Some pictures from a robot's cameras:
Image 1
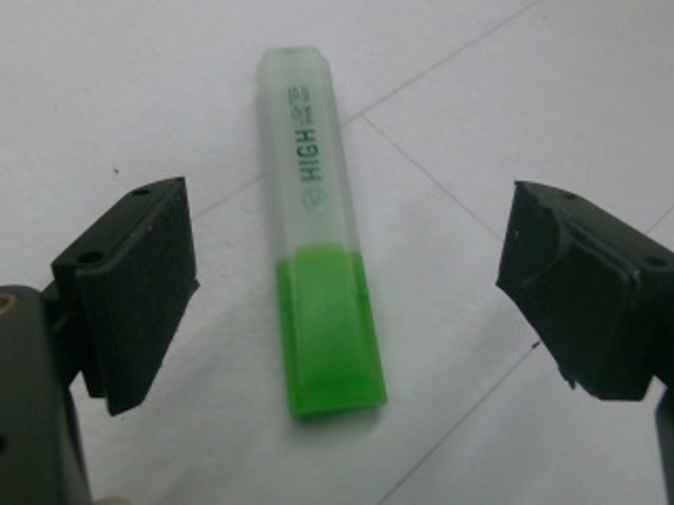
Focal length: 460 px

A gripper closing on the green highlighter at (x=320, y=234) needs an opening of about 2.4 centimetres.
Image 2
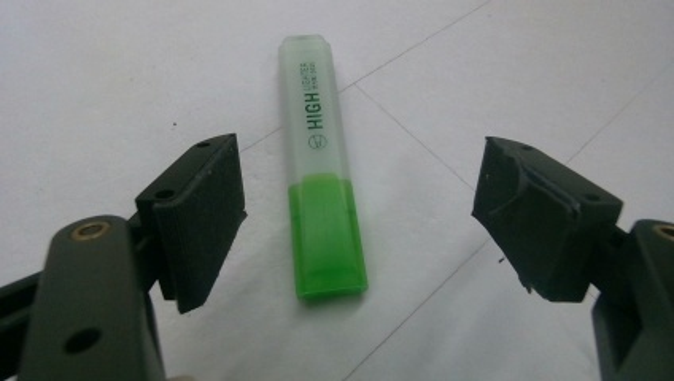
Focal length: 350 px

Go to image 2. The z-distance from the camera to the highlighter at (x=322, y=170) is 13.1 centimetres.
